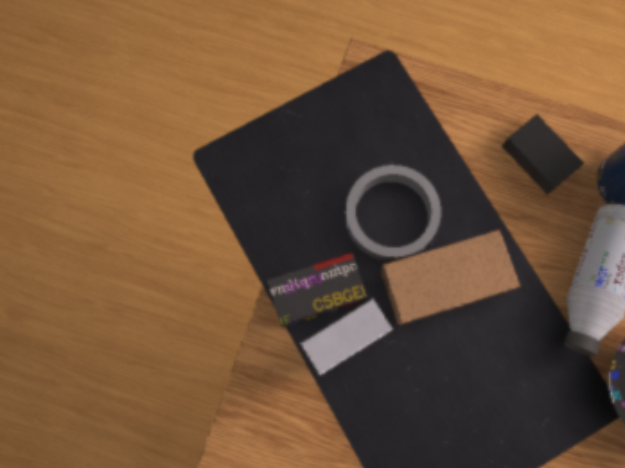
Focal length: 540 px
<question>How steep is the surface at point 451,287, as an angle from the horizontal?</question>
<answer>About 0 deg.</answer>
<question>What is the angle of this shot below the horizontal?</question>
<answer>About 76 deg.</answer>
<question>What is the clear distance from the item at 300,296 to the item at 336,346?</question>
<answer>About 0.01 m.</answer>
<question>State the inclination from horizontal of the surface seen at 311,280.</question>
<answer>About 0 deg.</answer>
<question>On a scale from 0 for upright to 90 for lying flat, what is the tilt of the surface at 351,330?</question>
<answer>About 90 deg.</answer>
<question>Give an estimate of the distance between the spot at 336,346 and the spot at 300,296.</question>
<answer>About 0.10 m.</answer>
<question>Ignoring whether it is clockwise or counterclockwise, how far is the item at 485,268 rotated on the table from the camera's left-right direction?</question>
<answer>About 16 deg.</answer>
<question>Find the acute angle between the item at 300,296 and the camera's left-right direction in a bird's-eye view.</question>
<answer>About 17 deg.</answer>
